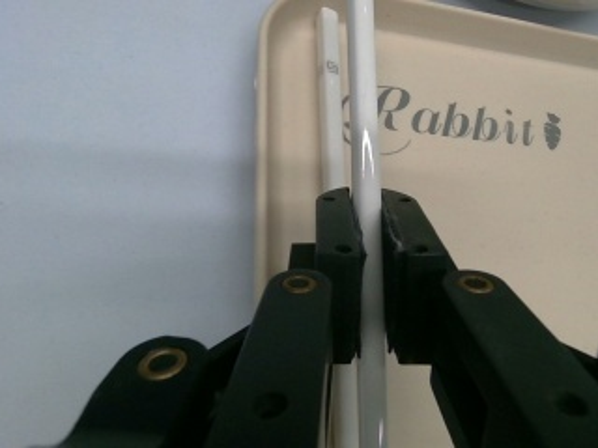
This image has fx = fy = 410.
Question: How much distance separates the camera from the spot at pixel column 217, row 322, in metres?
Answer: 0.115 m.

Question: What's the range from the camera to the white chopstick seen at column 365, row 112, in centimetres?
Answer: 10.2 cm.

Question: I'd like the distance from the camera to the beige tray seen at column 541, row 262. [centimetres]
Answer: 13.9 cm.

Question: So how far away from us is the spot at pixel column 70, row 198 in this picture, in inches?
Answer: 4.7 in.

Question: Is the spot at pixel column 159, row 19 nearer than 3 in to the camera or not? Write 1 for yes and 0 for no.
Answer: 0

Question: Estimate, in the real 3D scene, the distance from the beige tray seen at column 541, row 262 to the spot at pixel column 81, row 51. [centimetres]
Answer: 17.3 cm.

